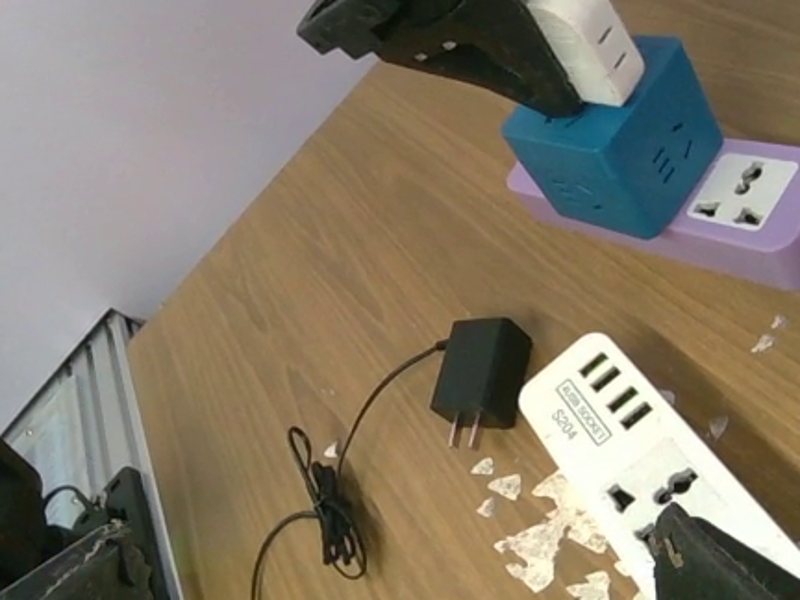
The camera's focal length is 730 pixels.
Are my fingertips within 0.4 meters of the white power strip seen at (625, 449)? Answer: yes
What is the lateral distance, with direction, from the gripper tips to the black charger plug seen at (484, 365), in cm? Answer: 4.0 centimeters to the right
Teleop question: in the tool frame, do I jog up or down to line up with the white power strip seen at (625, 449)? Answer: down
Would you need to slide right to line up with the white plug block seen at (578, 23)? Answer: yes
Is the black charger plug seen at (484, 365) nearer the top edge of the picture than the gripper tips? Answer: yes
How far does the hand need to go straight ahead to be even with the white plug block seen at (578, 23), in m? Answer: around 0.187 meters
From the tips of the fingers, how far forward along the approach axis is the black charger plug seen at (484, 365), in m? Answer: around 0.225 meters
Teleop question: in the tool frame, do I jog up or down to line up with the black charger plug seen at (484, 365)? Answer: down
